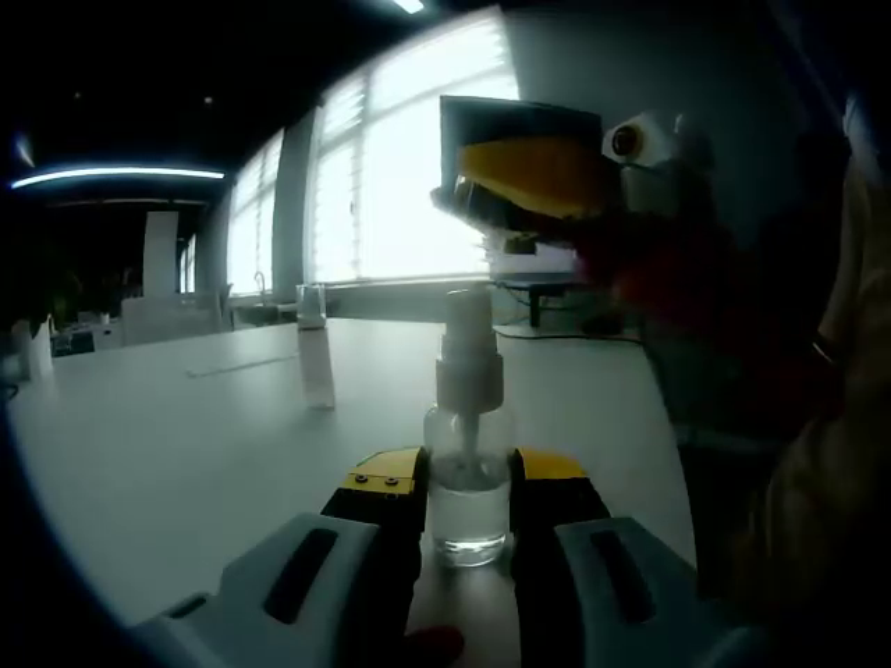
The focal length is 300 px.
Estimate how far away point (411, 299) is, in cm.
166.3
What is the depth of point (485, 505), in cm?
8.9
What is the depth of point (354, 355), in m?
0.518
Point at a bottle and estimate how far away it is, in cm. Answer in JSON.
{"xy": [468, 427], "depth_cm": 8.7}
